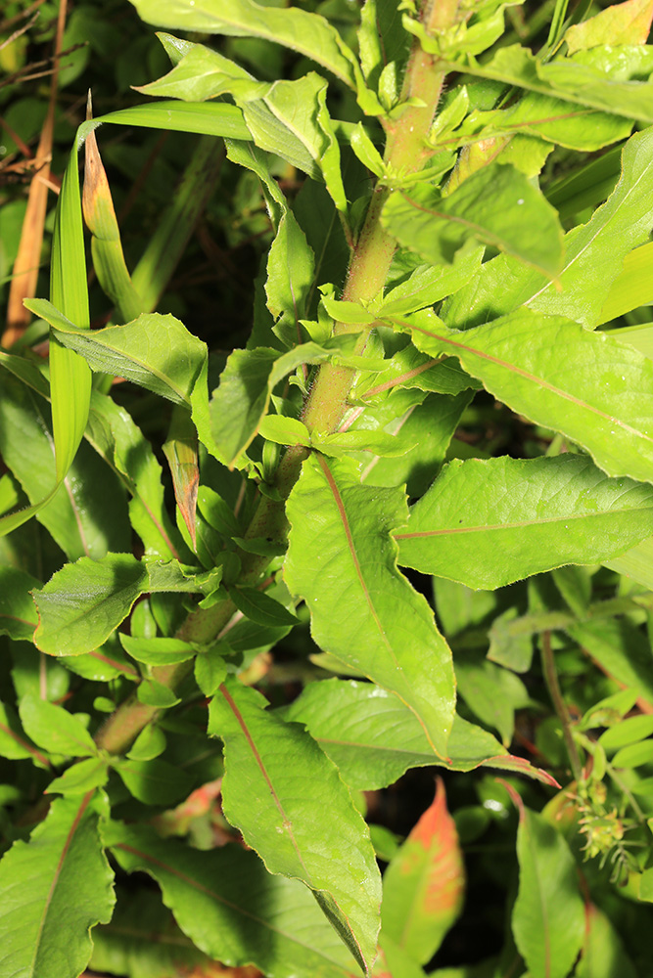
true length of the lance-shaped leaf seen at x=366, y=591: 9.3 cm
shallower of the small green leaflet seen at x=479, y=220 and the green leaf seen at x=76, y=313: The small green leaflet
